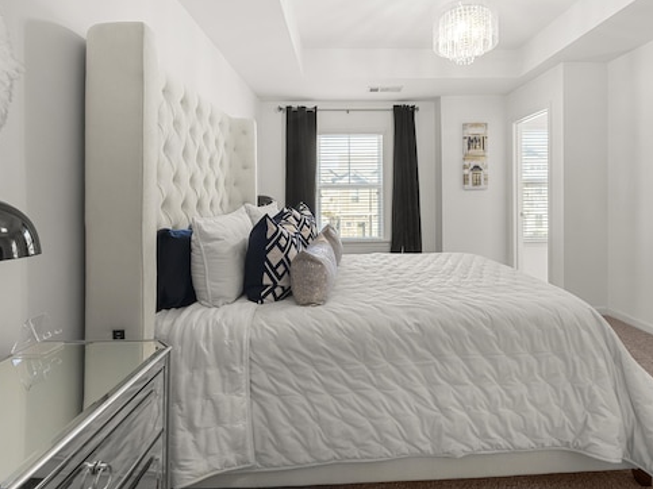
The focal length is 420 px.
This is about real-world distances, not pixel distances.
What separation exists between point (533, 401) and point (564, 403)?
12 centimetres

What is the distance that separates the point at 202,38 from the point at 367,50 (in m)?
1.88

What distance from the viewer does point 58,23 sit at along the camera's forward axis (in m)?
1.50

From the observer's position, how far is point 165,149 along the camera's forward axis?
6.63 ft

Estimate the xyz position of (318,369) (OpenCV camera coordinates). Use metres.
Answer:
(-0.02, 0.45, 1.56)

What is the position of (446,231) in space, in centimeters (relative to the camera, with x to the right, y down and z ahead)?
(145, -16, 499)

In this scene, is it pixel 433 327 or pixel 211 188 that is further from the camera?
pixel 211 188

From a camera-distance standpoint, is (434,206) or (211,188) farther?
(434,206)

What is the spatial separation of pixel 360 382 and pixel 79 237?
1.18 m

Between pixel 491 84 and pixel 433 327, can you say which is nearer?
pixel 433 327

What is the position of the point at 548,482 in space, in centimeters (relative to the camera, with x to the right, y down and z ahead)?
(87, 93, 164)

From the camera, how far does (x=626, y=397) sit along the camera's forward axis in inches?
60.1

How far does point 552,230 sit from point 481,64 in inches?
73.5

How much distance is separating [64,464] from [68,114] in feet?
4.09

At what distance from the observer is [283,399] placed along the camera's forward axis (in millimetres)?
1553

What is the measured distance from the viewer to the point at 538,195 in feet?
16.8

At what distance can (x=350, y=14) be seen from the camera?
11.5 feet

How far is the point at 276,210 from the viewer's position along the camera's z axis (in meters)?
3.21

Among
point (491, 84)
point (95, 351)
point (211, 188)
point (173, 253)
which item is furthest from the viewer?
point (491, 84)

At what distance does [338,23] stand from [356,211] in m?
2.23

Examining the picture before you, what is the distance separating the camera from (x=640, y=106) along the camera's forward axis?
11.2 ft

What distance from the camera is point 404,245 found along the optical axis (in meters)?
5.14

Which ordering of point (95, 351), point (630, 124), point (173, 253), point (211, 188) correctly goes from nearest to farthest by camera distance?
1. point (95, 351)
2. point (173, 253)
3. point (211, 188)
4. point (630, 124)
